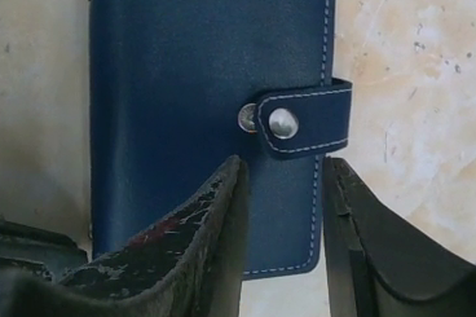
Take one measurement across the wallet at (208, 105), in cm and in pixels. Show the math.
True size ≈ 8.0 cm
Edge pixels: (89, 105), (349, 105)
Size in pixels = 349 - 89 = 260 px
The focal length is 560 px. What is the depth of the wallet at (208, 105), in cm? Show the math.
Depth = focal length · true size / size in pixels = 560 · 8.0 / 260 = 17.2 cm
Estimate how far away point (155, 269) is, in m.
0.076
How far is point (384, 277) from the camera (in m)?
0.071
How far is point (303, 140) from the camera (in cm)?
17.7
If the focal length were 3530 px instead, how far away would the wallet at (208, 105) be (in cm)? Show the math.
Depth = focal length · true size / size in pixels = 3530 · 8.0 / 260 = 108.6 cm
